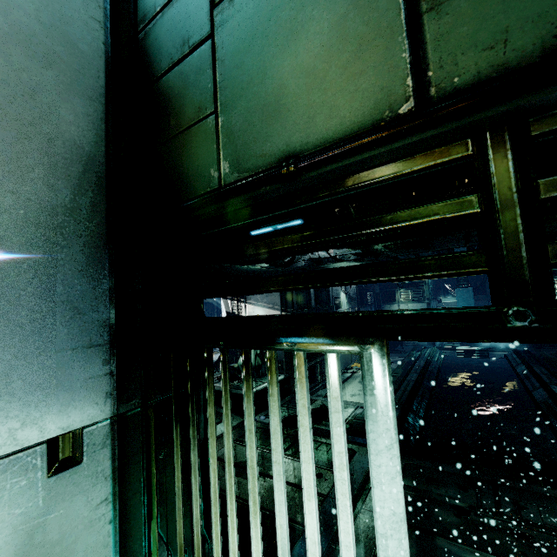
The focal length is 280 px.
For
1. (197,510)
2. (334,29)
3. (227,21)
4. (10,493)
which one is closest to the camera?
(334,29)

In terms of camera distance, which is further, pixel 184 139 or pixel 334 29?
pixel 184 139

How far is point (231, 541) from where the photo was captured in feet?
4.61

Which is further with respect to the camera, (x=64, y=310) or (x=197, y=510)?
(x=197, y=510)

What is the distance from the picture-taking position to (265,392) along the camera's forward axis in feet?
27.5

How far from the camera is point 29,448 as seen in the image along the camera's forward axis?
4.00 feet

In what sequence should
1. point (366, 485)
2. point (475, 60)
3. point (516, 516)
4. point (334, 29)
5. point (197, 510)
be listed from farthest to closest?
point (366, 485)
point (516, 516)
point (197, 510)
point (334, 29)
point (475, 60)

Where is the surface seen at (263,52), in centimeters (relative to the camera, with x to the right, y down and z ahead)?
(-7, -104, 128)

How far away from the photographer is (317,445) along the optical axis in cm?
609

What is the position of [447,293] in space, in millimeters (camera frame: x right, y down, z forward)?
(11776, 1060, 19375)

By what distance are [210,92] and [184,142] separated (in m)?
0.29

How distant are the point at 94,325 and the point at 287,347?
1.05m

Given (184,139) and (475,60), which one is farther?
(184,139)

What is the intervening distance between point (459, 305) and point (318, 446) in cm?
1744

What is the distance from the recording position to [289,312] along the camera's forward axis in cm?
970

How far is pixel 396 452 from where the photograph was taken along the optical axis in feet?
3.42

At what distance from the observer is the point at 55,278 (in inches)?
53.6

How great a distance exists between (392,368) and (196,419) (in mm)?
12546

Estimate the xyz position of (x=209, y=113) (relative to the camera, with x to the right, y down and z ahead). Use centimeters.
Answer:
(-36, -87, 147)

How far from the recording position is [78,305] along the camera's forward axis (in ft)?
4.70

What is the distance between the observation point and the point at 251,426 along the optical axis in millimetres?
1360

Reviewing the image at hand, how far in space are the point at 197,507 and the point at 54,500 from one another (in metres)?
0.69

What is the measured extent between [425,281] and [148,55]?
714 inches
